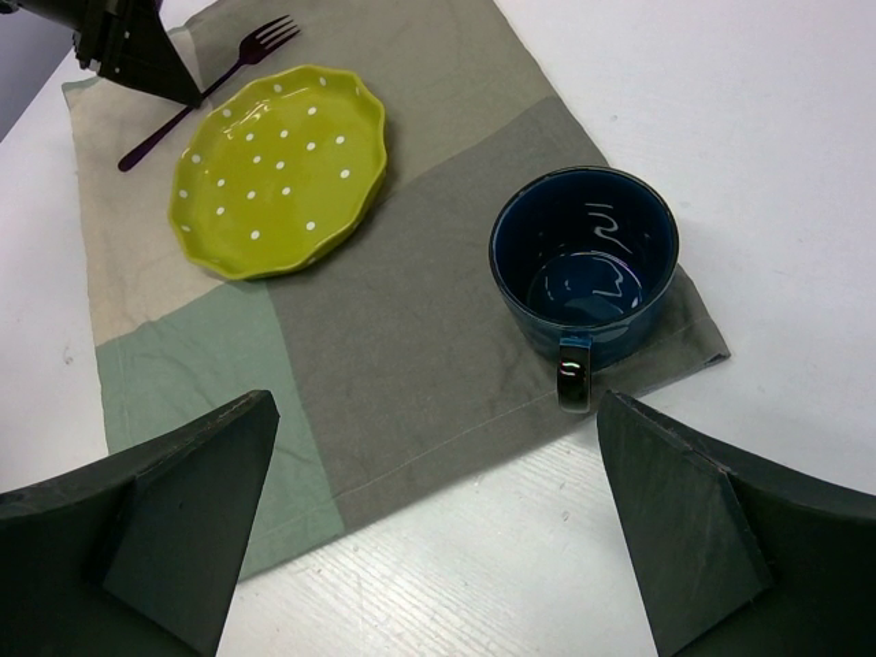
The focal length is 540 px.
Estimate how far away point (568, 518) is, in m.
0.30
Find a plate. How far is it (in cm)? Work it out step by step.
Position in the image: (281, 171)
Edge pixels: (182, 248), (378, 101)
Span in pixels = √((378 − 182)² + (248 − 101)²) = 245 px
Physical span ≈ 19.2 cm
Depth = focal length × physical span / span in pixels = 540 × 19.2 / 245 = 42.3 cm
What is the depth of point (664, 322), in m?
0.31
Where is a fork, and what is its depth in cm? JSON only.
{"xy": [275, 33], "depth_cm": 50.8}
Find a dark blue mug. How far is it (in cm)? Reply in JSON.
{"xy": [585, 238], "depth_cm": 32.5}
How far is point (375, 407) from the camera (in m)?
0.35
